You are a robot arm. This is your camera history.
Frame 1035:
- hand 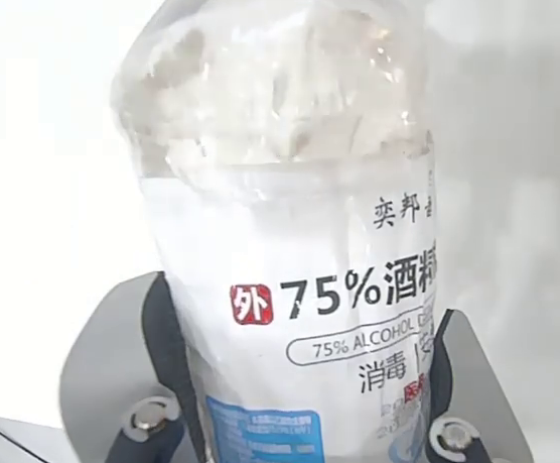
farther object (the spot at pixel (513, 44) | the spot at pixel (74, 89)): The spot at pixel (74, 89)
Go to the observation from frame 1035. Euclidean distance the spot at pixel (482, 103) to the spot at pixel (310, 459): 0.132 metres
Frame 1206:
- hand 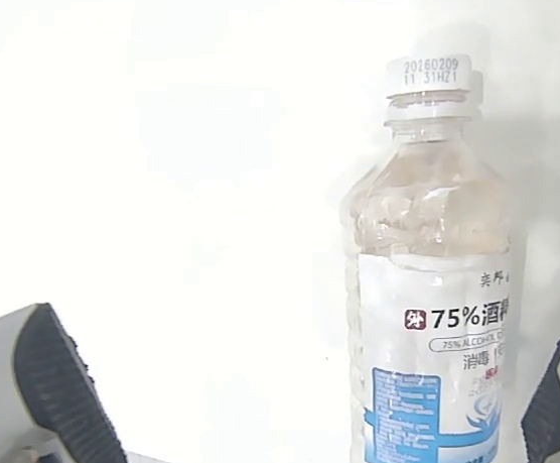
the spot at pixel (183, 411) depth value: 0.287 metres
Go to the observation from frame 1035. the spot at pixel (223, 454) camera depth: 0.106 metres
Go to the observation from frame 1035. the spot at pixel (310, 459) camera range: 0.095 metres
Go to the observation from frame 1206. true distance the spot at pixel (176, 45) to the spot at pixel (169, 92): 0.020 metres
